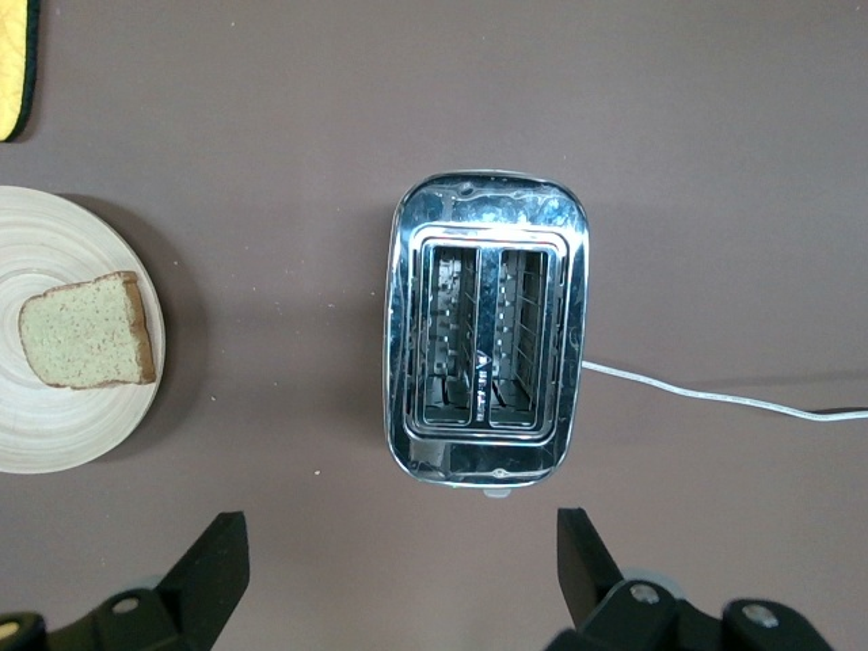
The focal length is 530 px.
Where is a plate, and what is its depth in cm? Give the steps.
Position in the image: (56, 243)
Opposite edges: (82, 209), (82, 463)
Span in pixels = 463 - 209 = 254 px
True span ~ 27.6 cm
Distance = focal length * true span / span in pixels = 530 * 27.6 / 254 = 57.6 cm
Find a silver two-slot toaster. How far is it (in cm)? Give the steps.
Position in the image: (486, 292)
Opposite edges: (474, 486), (494, 172)
Span in pixels = sqrt((494 - 474)**2 + (486 - 172)**2) = 315 px
True span ~ 24.6 cm
Distance = focal length * true span / span in pixels = 530 * 24.6 / 315 = 41.4 cm
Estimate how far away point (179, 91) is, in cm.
54.8
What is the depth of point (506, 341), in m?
0.502
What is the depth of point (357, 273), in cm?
57.6
